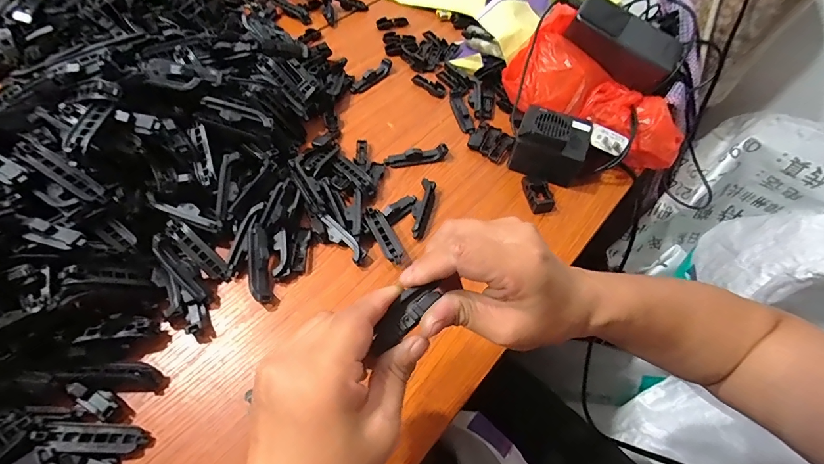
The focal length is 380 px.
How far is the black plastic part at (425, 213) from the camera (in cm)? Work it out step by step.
Edges: (432, 180), (414, 238)
Physical span ≈ 6.5 cm
Apparent span = sqrt((432 - 414)^2 + (238 - 180)^2) = 61 px
Distance = focal length * physical span / apparent span = 380 * 6.5 / 61 = 40.5 cm
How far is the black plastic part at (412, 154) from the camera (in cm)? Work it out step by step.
Edges: (383, 161), (448, 151)
Physical span ≈ 7.8 cm
Apparent span = sqrt((448 - 383)^2 + (161 - 151)^2) = 66 px
Distance = focal length * physical span / apparent span = 380 * 7.8 / 66 = 44.9 cm
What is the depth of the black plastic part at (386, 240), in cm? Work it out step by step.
Edges: (367, 208), (401, 263)
Physical span ≈ 6.6 cm
Apparent span = sqrt((401 - 367)^2 + (263 - 208)^2) = 65 px
Distance = focal length * physical span / apparent span = 380 * 6.6 / 65 = 38.6 cm
